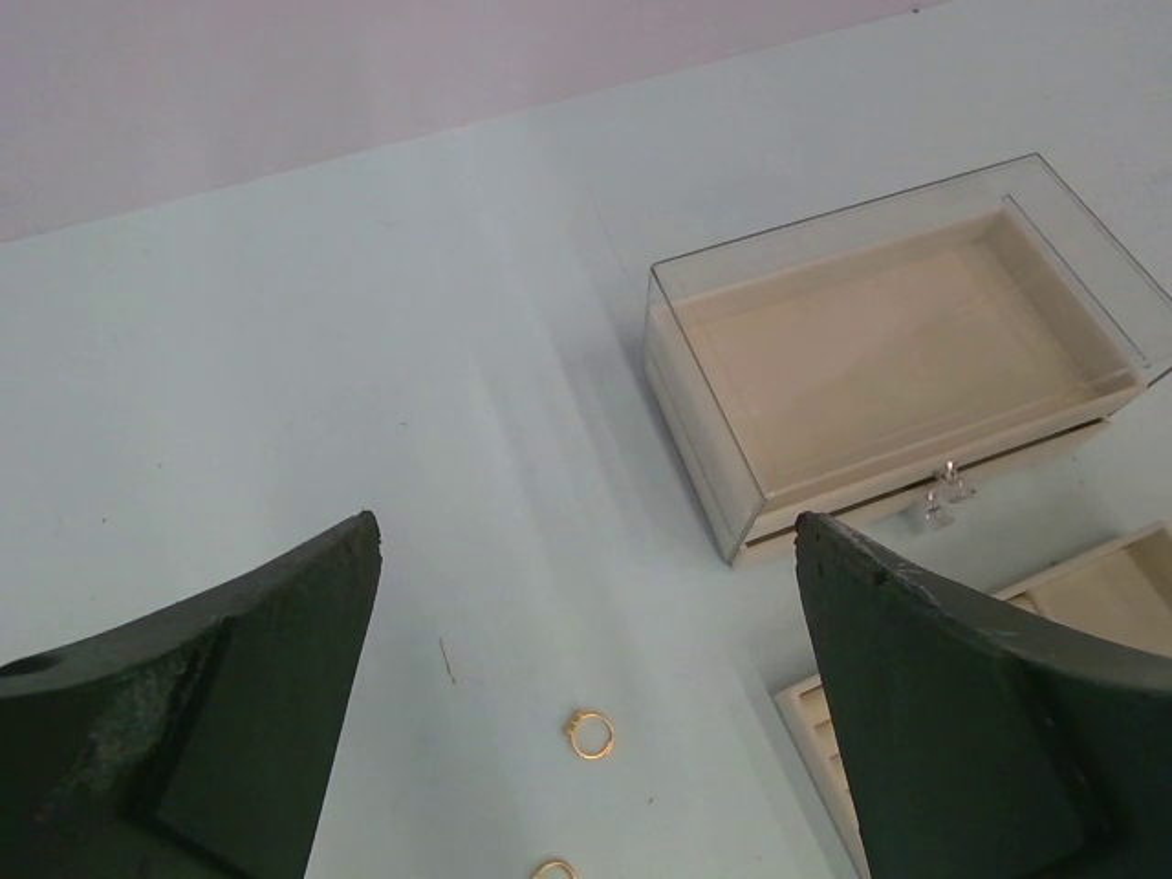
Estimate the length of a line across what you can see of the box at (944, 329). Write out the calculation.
True span ≈ 25.0 cm
Edge pixels: (669, 423), (1137, 264)
Span in pixels = √((1137 - 669)² + (423 - 264)²) = 494 px
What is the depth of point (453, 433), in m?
0.433
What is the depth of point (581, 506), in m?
0.413
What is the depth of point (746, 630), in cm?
38.1
